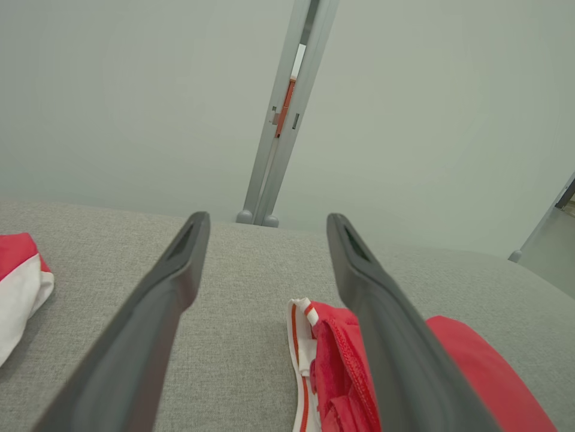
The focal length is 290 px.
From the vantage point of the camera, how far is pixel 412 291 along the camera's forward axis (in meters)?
0.387

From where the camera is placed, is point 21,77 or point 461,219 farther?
point 461,219

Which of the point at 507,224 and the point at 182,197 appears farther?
the point at 507,224

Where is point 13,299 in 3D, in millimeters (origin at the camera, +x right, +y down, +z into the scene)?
(-177, 54, 170)

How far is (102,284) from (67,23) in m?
0.510

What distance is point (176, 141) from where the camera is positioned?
614 millimetres

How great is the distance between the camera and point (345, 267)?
0.086m

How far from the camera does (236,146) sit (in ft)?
2.153

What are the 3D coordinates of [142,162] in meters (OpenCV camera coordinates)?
(-0.321, -0.118, 0.616)

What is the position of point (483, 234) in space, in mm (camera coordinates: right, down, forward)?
(632, 60, 1002)

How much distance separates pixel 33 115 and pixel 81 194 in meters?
0.182

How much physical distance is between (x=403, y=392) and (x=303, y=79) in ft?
2.127

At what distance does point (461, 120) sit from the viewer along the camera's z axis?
767 mm

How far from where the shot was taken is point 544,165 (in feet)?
3.009

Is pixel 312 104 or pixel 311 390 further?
pixel 312 104

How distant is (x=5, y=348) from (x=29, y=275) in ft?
0.159

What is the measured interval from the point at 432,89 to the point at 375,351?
78.0cm

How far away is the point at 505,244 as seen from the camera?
1.055m

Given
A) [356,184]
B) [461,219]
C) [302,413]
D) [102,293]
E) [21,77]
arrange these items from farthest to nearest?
[461,219] > [356,184] > [21,77] > [102,293] > [302,413]

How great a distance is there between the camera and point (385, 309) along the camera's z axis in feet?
0.238

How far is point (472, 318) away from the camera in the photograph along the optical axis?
0.376 meters

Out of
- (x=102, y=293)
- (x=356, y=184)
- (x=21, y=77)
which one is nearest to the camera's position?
(x=102, y=293)

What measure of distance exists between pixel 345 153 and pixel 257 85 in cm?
27.0
